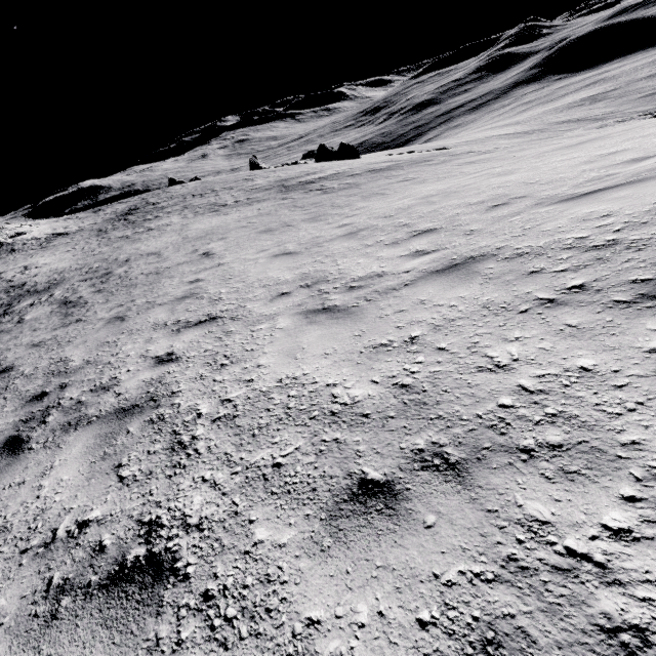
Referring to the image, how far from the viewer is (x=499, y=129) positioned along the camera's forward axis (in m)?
57.5

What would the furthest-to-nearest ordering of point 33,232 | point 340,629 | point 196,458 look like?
1. point 33,232
2. point 196,458
3. point 340,629

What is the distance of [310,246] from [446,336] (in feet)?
18.9

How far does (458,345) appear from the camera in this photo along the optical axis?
254 centimetres

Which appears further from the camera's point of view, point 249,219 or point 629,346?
point 249,219

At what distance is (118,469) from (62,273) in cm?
2059

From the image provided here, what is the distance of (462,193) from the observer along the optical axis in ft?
24.4

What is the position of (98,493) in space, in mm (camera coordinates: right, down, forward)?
(-1813, 1310, 2596)

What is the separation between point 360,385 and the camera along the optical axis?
2.52 metres

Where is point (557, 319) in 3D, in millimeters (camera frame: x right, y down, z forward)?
(1662, -63, 2379)

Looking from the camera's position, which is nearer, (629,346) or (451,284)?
(629,346)

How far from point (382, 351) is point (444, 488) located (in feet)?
4.63

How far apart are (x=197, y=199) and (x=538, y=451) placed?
33013 millimetres

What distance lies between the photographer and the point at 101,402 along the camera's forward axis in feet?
13.7

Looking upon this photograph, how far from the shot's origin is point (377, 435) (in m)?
2.02

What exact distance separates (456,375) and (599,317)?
3.40 ft

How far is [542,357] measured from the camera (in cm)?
211

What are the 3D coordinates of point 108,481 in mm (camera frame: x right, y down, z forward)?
(-1803, 1256, 2689)

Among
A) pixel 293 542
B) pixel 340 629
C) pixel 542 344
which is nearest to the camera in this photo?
pixel 340 629

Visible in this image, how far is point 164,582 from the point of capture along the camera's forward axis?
5.66 feet

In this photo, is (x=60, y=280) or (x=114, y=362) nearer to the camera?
(x=114, y=362)

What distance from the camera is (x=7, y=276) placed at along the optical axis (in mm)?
23703

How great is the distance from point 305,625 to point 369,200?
459 inches
